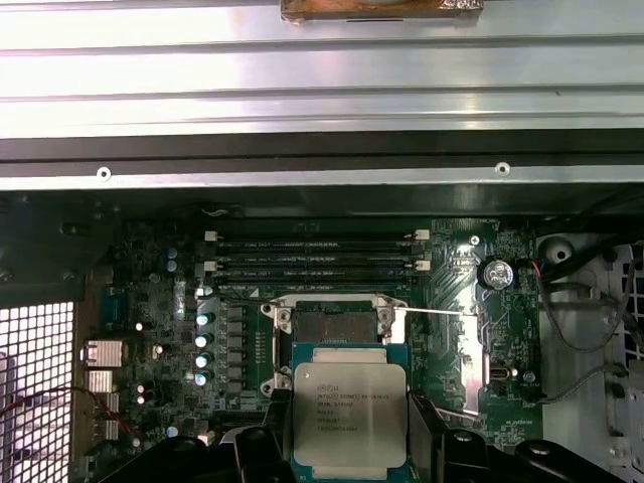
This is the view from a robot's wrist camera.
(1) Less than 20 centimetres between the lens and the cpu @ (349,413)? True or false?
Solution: True.
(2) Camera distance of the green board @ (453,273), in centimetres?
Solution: About 28.0 centimetres.
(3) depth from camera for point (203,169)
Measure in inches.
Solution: About 5.4 inches.
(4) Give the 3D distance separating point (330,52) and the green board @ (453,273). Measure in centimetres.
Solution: About 19.5 centimetres.
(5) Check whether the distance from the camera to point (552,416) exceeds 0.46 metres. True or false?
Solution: False.
